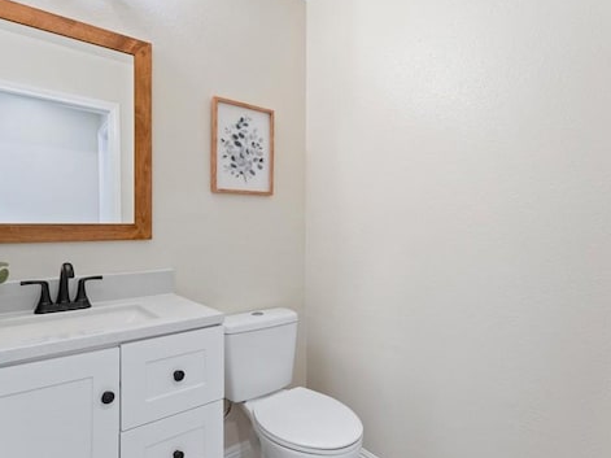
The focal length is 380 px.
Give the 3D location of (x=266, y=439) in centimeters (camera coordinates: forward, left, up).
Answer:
(144, 14, -78)

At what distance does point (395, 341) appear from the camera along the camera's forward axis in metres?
1.68

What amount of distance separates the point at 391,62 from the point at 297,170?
2.40 ft

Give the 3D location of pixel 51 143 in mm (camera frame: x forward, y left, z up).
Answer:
(1377, 913, 309)

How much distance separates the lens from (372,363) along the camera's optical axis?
70.0 inches

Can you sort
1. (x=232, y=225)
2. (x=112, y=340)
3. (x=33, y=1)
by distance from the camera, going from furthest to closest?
(x=232, y=225), (x=33, y=1), (x=112, y=340)

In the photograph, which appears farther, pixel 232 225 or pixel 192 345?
pixel 232 225

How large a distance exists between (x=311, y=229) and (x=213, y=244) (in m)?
0.56

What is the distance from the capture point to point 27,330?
115 centimetres

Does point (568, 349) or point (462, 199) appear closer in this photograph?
point (568, 349)

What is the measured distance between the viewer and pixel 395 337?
1679 millimetres

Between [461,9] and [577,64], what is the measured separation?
0.49 metres

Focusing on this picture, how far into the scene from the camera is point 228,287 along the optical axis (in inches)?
71.9

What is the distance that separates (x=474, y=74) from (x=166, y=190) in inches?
51.3

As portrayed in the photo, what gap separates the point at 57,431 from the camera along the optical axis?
1.00 m

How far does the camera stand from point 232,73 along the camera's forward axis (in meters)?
1.81

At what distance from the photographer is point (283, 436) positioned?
55.0 inches

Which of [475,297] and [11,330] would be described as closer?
[11,330]

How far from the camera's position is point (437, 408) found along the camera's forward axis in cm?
153

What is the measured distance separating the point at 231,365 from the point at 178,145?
964 millimetres

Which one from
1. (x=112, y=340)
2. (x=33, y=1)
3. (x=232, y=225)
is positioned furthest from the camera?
(x=232, y=225)

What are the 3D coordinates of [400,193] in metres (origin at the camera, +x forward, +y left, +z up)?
(1.64, -0.41, 0.15)

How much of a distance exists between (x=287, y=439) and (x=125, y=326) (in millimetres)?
700
